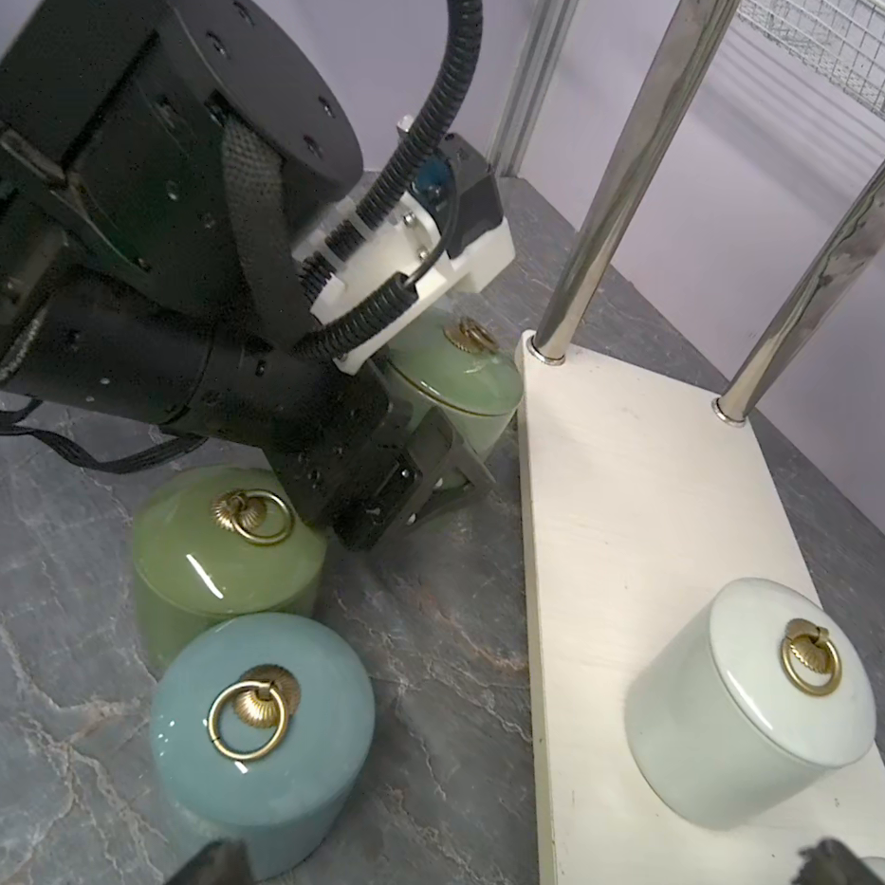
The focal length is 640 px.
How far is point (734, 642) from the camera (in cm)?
23.9
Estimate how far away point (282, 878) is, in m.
0.267
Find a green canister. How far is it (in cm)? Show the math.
Pixel: (230, 557)
Opposite edges: (187, 472), (242, 614)
Apparent span = √((242 − 187)² + (614 − 472)²) = 152 px
Actual span ≈ 5.9 cm
Distance = focal length × actual span / apparent span = 640 × 5.9 / 152 = 24.8 cm
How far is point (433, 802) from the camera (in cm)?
30.9
